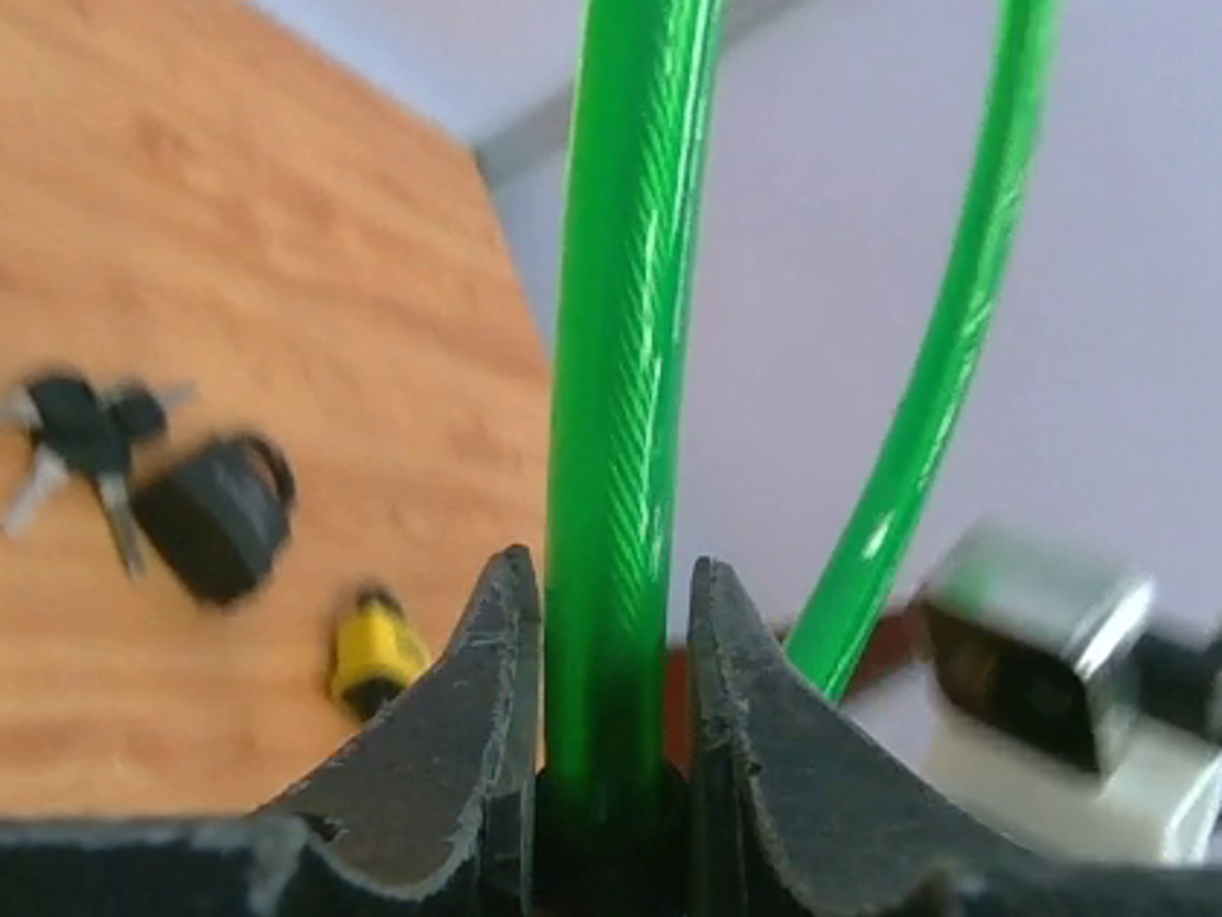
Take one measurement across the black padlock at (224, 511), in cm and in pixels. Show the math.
True size ~ 5.3 cm
Edge pixels: (191, 455), (265, 578)
Size in the image = sqrt((265 - 191)**2 + (578 - 455)**2) = 144 px
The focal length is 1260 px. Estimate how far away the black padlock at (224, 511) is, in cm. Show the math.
Depth = focal length * true size / size in the image = 1260 * 5.3 / 144 = 46.4 cm
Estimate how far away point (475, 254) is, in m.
0.877
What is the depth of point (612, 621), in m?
0.117
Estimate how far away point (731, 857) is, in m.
0.077
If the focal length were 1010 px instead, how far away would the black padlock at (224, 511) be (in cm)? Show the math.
Depth = focal length * true size / size in the image = 1010 * 5.3 / 144 = 37.2 cm
